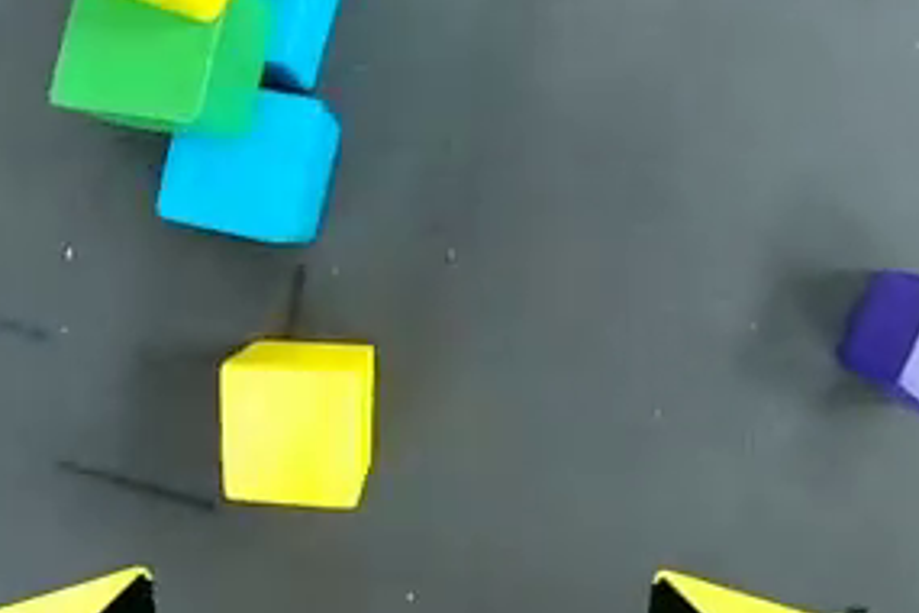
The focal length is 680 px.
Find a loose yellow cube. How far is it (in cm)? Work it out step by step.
Pixel: (298, 427)
Endpoints: (220, 425), (372, 425)
Size in the image = 372 - 220 = 152 px
Actual size ≈ 3.1 cm
Distance from the camera = focal length · actual size / size in the image = 680 · 3.1 / 152 = 13.9 cm
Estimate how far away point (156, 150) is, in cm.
16.2
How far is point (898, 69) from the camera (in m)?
0.148
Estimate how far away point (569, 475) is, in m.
0.170
